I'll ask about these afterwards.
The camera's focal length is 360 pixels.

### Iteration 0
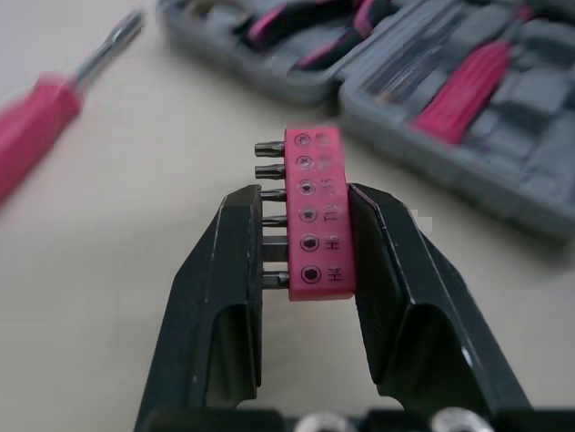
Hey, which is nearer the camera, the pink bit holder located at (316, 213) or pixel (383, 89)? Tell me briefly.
The pink bit holder located at (316, 213) is closer.
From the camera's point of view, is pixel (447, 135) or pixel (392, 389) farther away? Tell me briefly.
It's pixel (447, 135).
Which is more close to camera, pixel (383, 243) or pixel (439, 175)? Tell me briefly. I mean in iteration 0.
Pixel (383, 243) is closer to the camera.

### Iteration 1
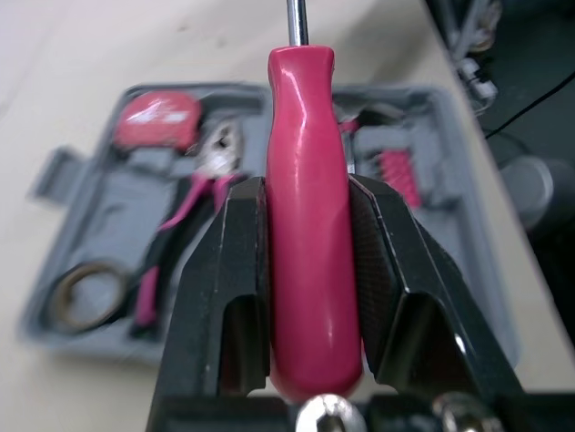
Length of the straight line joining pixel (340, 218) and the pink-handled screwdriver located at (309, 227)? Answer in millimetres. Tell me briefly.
I get 8mm.

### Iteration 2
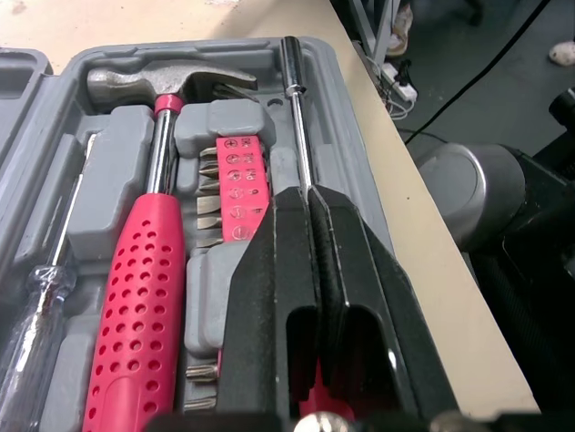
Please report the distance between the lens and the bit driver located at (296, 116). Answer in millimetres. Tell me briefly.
136mm from the camera.
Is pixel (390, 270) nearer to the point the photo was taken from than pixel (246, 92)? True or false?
true
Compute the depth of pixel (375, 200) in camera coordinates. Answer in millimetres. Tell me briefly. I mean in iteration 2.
117mm from the camera.
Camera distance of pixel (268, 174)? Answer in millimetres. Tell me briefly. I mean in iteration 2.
That's 130mm.

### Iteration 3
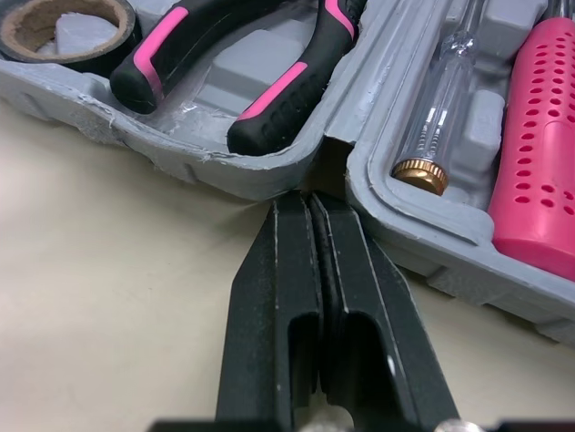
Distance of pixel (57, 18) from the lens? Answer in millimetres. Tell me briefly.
112mm, roughly.
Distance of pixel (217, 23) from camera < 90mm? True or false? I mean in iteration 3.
false
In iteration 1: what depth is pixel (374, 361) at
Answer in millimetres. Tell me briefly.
About 66mm.
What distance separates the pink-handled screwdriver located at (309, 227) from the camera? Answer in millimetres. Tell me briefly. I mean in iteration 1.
It's about 77mm away.
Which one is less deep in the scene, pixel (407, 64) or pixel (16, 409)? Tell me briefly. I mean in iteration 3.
Pixel (16, 409), by the look of it.
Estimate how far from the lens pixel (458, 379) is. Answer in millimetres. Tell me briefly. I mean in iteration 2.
Its depth is about 111mm.
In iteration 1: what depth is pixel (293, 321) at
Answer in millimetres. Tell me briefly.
I'd say 72mm.
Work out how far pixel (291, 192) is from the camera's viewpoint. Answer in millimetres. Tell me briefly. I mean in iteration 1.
Roughly 82mm.
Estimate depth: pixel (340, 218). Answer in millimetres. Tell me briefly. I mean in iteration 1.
Looks like 80mm.
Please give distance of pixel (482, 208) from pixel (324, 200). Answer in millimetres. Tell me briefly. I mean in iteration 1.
Looks like 156mm.
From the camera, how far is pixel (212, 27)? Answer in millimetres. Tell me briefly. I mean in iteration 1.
363mm, roughly.
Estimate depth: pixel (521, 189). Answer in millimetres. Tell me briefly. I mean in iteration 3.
Looks like 82mm.
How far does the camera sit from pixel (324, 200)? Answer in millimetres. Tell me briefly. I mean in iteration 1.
It's 81mm away.
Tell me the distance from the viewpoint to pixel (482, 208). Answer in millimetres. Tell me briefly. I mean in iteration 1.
Roughly 199mm from the viewpoint.
